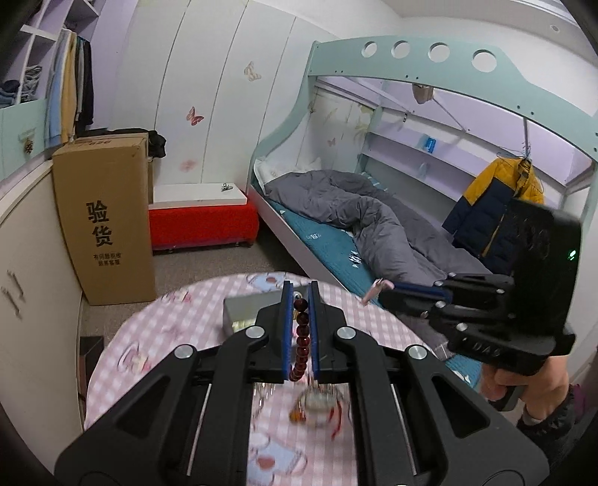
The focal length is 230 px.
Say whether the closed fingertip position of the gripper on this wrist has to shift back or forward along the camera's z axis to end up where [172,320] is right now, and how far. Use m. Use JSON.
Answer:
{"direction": "forward", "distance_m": 0.165}

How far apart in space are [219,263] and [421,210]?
1.652 m

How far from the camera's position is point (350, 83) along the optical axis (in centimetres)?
168.0

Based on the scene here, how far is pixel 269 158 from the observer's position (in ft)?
5.753

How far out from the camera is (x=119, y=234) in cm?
78.7

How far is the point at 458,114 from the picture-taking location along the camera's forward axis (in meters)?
1.363

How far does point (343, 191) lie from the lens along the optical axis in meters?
1.549

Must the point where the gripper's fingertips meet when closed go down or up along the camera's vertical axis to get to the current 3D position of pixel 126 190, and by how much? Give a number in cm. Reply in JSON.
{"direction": "up", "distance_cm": 19.6}

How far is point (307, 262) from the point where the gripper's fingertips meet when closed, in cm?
105.8

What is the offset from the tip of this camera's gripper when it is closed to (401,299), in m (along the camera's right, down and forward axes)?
(0.075, 0.016, 0.025)

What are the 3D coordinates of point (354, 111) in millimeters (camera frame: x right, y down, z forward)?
(505, -1117, 1923)

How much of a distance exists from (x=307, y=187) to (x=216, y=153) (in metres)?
0.703

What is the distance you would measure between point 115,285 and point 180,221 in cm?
56.6

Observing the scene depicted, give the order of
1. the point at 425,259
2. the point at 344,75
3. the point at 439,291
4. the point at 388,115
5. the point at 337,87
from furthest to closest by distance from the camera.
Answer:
the point at 388,115
the point at 337,87
the point at 344,75
the point at 425,259
the point at 439,291

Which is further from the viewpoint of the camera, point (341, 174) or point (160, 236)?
point (341, 174)

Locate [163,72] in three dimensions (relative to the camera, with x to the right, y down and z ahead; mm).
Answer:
(-867, -1000, 1009)

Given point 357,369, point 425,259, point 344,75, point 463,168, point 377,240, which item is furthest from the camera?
point 463,168

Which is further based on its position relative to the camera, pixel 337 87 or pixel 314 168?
pixel 314 168

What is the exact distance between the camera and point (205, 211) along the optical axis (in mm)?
1338

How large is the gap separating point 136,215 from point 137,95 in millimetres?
861

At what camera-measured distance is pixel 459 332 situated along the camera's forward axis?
0.105m

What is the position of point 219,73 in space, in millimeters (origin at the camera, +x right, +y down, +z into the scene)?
(-546, -1049, 1213)

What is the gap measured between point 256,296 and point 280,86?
5.436 feet

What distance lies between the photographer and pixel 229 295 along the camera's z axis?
1.234 ft

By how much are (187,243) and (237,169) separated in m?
0.686

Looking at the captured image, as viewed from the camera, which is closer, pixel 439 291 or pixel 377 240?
pixel 439 291

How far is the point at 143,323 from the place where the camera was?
0.875ft
